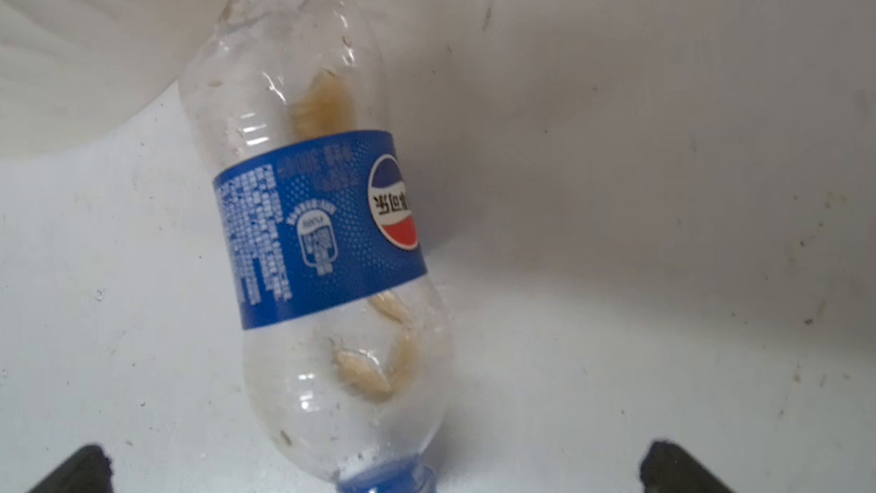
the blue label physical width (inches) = 2
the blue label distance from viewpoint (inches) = 5
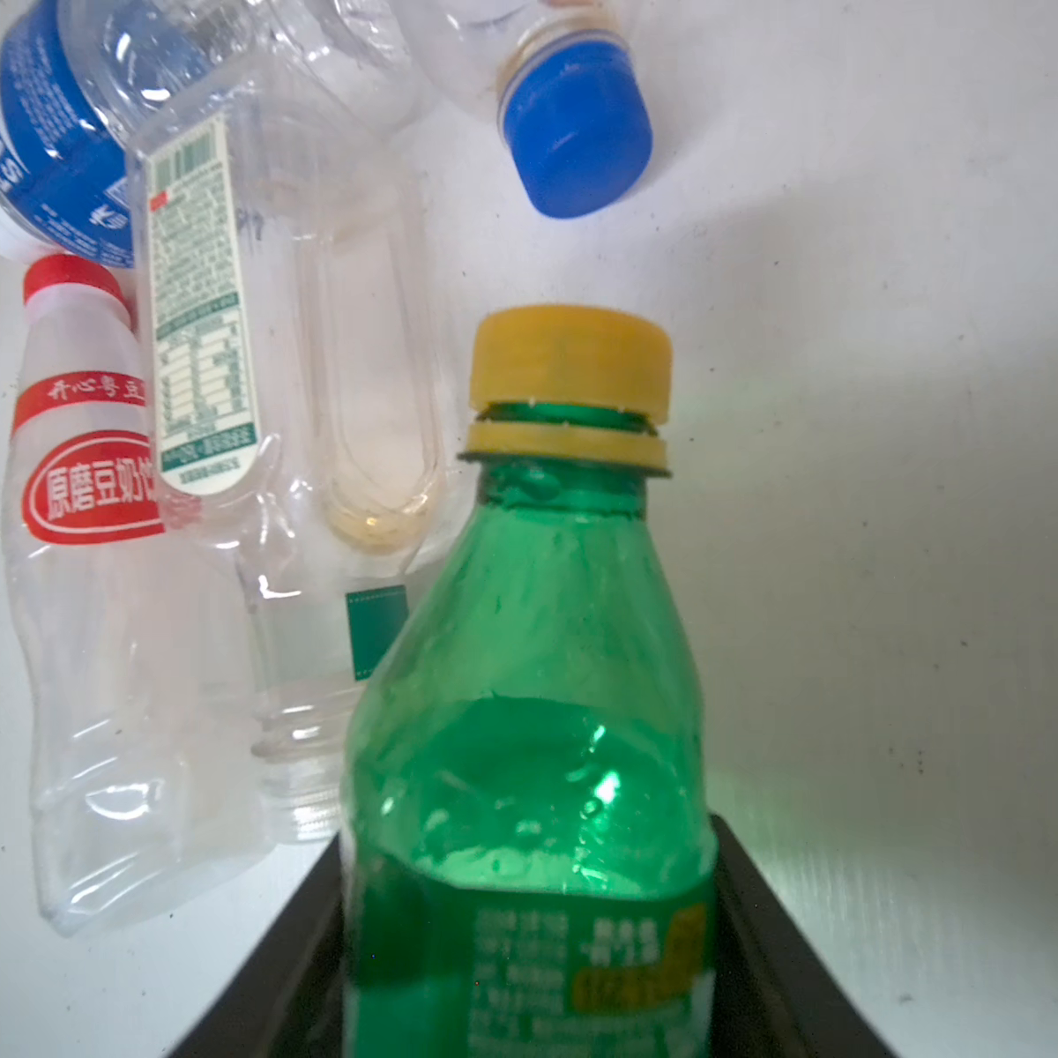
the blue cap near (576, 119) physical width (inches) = 1
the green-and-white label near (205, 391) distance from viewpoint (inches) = 5
